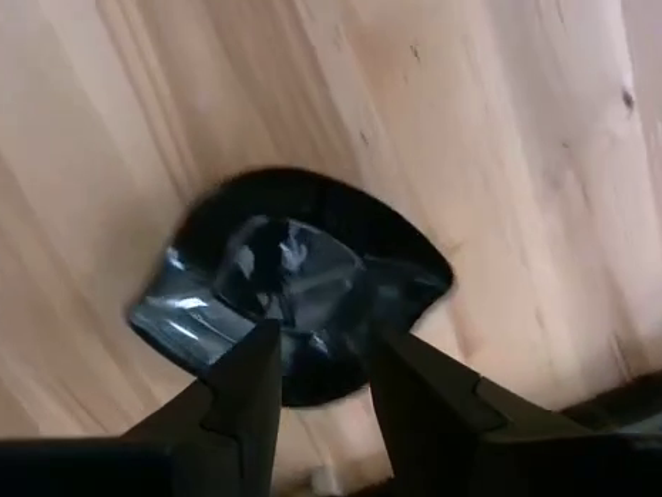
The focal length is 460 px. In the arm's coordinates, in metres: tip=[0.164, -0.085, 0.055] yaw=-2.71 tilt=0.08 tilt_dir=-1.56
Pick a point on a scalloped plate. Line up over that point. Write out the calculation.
Scalloped plate: at (285, 301)
Going straight down, the gripper lands at: (309, 261)
Gap right in the picture ≈ -0.008 m
Gap up in the picture ≈ -0.016 m
Picture right, in the arm's axes = (cos(yaw), sin(yaw)) = (cos(-2.71), sin(-2.71)) = (-0.908, -0.418)
Picture up, in the arm's axes = (-sin(yaw), cos(yaw)) = (0.418, -0.908)
Move = gap right × picture right + gap up × picture up = -0.008 × (-0.908, -0.418) + (-0.016) × (0.418, -0.908) = (0.001, 0.018) m
Goal = tip + move = (0.164, -0.085) + (0.001, 0.018) = (0.165, -0.067) m
Distance to move = √(0.001² + 0.018²) = 0.018 m
Lined up already (within 0.02 m)? 0.018 < 0.02, so yes
